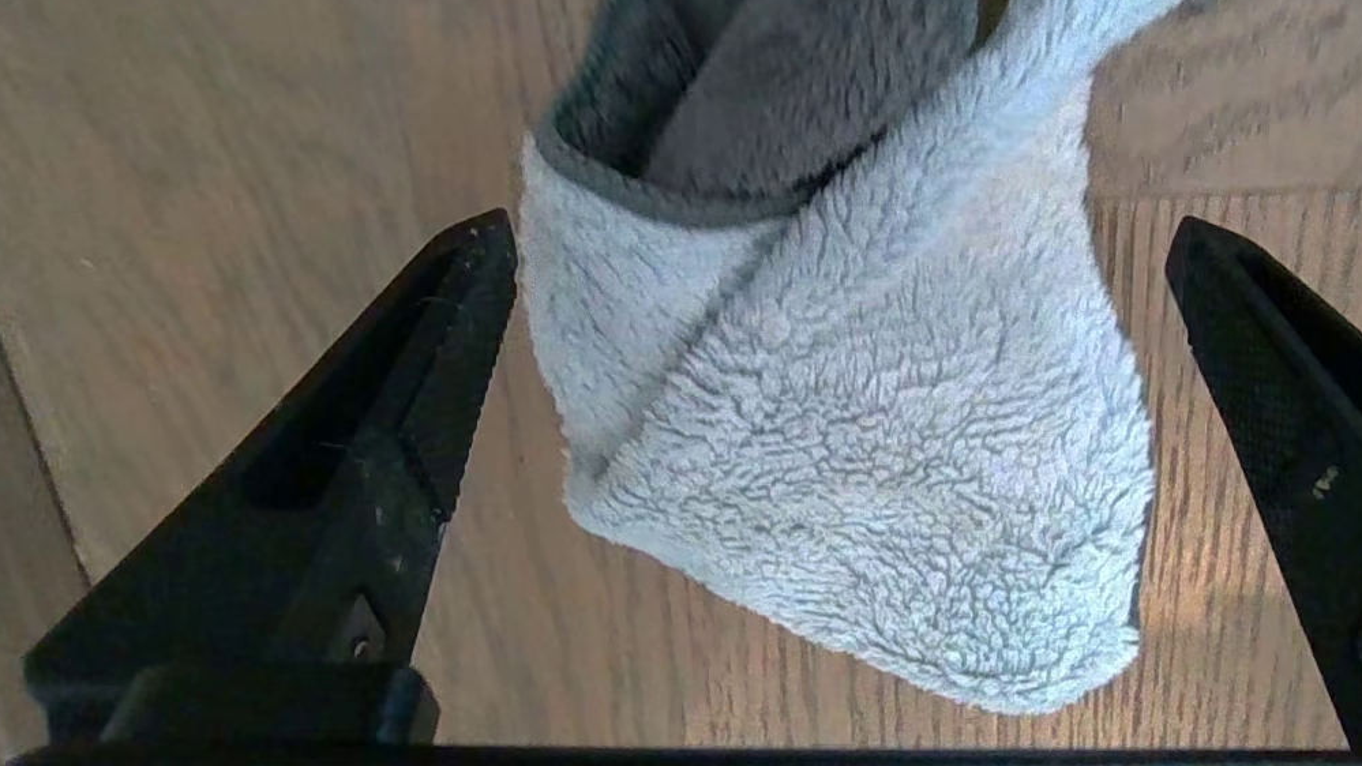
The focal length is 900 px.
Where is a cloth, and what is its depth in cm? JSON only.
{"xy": [832, 349], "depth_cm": 13.2}
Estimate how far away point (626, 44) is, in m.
0.13
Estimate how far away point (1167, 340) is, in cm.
18.1
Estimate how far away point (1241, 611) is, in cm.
20.1
